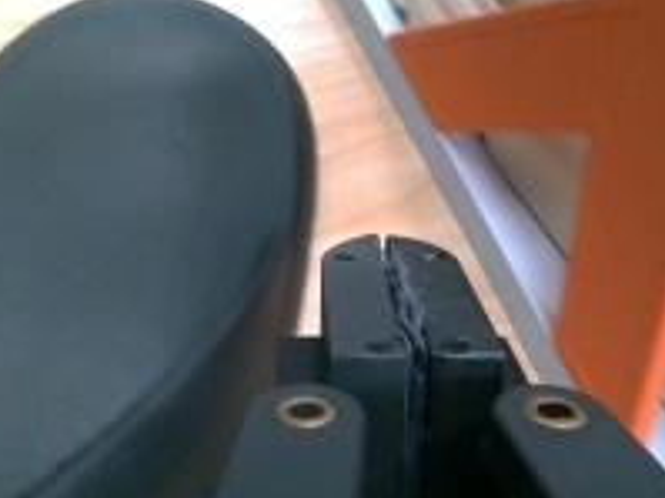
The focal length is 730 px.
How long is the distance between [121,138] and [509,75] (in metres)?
0.099

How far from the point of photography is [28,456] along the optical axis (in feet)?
0.417

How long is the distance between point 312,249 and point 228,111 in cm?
4.5

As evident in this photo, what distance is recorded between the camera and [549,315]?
0.674ft

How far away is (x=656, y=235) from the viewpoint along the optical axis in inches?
6.32

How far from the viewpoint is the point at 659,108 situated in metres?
0.153

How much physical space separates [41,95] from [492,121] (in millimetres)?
117

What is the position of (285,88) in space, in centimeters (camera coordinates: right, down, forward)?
(-1.3, -4.2, 19.5)

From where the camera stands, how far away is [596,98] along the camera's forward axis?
16.7 cm

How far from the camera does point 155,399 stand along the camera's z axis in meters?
0.141

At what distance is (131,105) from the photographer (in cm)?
18.1

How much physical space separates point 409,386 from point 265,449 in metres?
0.021

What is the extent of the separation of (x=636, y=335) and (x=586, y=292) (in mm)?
17

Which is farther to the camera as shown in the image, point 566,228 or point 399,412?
point 566,228

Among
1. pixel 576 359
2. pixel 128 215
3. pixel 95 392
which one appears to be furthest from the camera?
pixel 576 359

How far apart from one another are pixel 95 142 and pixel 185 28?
0.146 ft

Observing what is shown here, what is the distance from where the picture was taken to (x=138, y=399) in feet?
0.457

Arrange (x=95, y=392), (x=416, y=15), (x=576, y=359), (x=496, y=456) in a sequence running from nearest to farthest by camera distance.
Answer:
(x=496, y=456) < (x=95, y=392) < (x=576, y=359) < (x=416, y=15)

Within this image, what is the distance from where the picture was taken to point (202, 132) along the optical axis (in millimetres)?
183

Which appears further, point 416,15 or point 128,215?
point 416,15

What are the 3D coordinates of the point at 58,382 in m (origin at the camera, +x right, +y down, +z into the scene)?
(-0.053, 0.026, 0.136)

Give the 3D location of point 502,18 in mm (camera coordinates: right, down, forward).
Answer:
(43, -58, 188)

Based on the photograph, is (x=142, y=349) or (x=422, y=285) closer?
(x=422, y=285)
